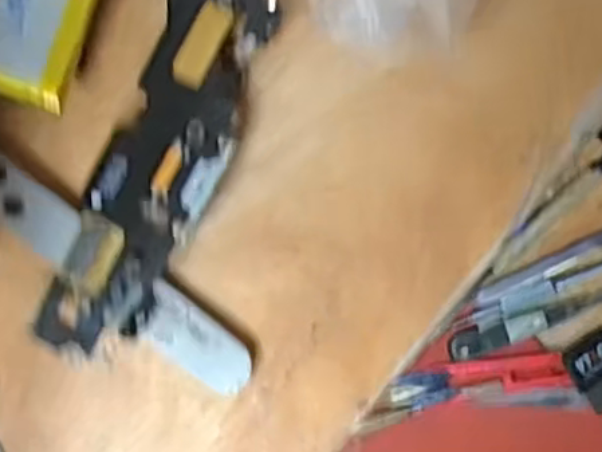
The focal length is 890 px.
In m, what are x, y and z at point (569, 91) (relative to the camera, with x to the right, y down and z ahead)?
(0.044, -0.022, 0.148)

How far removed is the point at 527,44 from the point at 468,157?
0.021 metres

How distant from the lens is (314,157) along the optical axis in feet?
0.494

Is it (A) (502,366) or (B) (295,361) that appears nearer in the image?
(B) (295,361)

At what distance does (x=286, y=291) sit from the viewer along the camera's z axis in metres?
0.149

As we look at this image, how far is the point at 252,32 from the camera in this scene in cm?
14.7

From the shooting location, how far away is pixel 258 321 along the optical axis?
0.490ft

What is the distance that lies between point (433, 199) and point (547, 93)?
0.026 meters

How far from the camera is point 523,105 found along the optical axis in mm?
148

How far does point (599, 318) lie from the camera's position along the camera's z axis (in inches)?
20.60

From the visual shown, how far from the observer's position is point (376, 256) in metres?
0.148

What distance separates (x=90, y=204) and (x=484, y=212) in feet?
0.213

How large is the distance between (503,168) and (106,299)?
68mm

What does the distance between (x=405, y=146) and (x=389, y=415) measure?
394 millimetres

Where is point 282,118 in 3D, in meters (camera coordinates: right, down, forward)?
(-0.003, -0.018, 0.151)

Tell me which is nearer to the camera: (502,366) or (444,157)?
(444,157)

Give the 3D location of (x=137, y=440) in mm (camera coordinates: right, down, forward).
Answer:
(-28, 36, 151)

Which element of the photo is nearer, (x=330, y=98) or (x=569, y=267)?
(x=330, y=98)

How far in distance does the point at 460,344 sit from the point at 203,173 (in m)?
0.394

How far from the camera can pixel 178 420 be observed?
5.90 inches

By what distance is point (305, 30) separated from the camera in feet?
0.494
